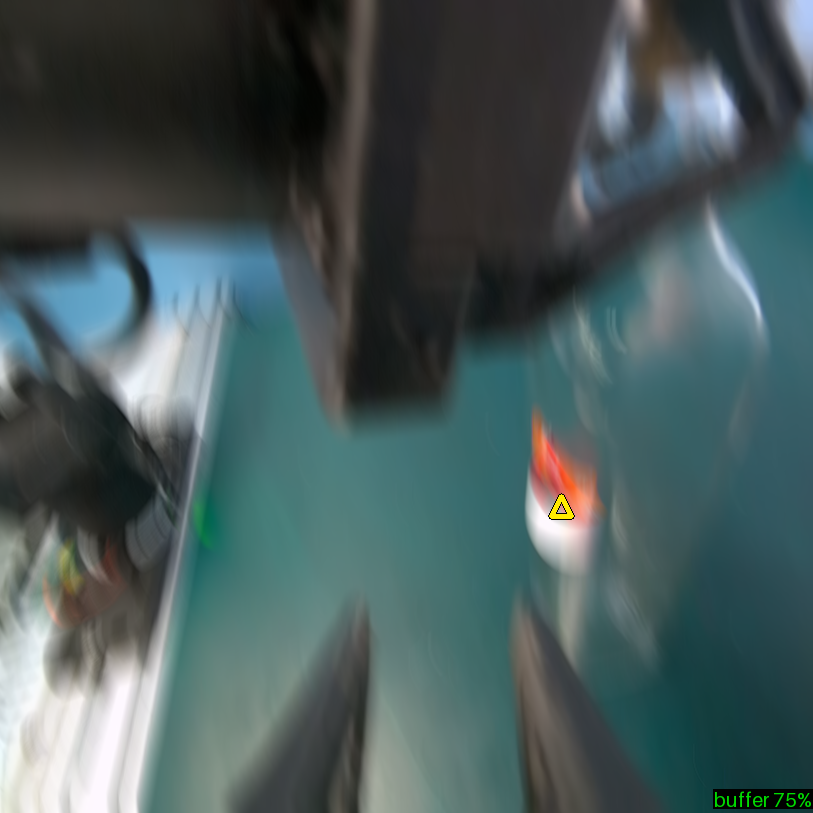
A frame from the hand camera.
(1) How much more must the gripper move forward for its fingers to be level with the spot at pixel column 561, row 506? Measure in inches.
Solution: 1.8 inches
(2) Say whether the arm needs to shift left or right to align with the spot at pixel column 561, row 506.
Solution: right
